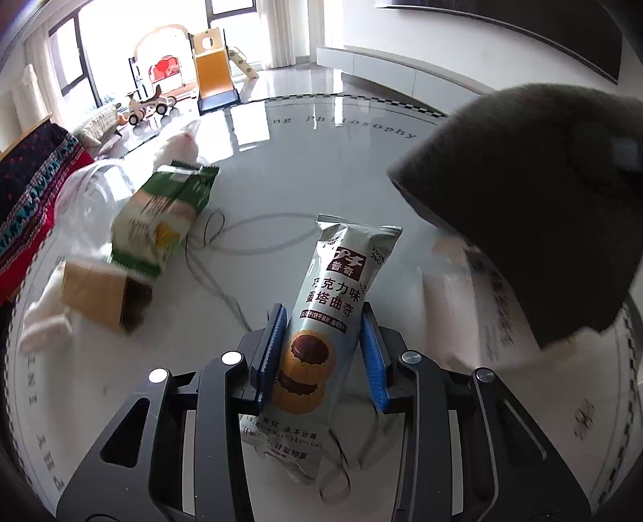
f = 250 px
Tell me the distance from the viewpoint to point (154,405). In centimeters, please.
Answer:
The depth is 4.8 centimetres.
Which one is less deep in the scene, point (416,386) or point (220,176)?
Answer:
Point (416,386) is in front.
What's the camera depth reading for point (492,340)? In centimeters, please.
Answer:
The depth is 13.1 centimetres.
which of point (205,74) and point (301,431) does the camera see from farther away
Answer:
Farther: point (205,74)
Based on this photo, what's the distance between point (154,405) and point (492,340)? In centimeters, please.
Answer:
I'd say 18.1 centimetres.
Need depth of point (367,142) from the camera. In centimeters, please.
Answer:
Point (367,142) sits about 27.7 centimetres away.
